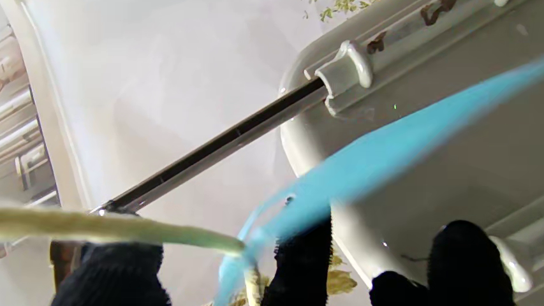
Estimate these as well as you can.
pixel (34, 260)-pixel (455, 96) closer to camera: pixel (455, 96)
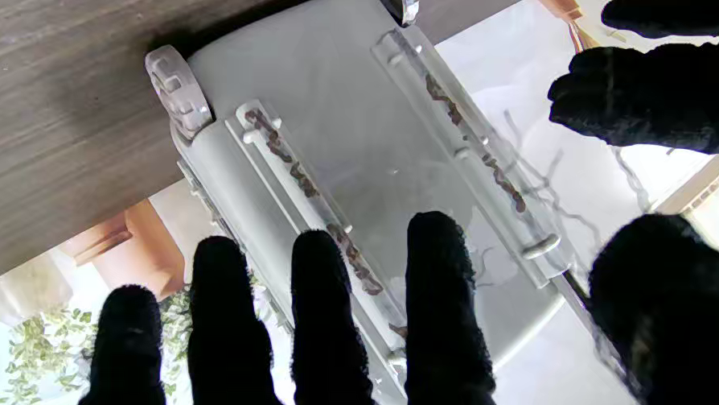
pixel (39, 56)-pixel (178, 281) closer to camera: pixel (39, 56)
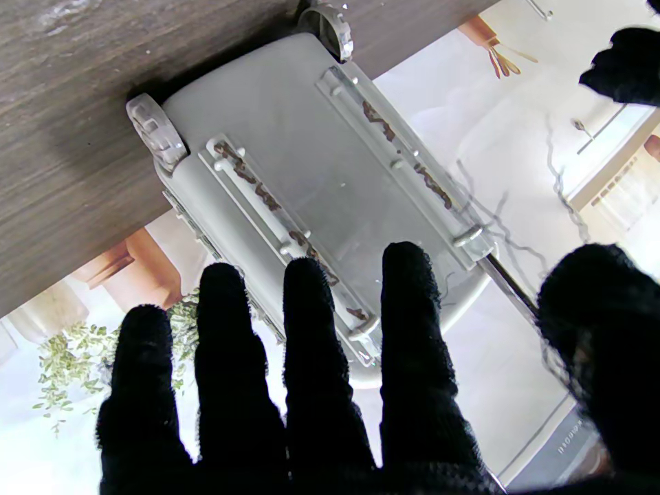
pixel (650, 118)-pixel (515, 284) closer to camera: pixel (515, 284)
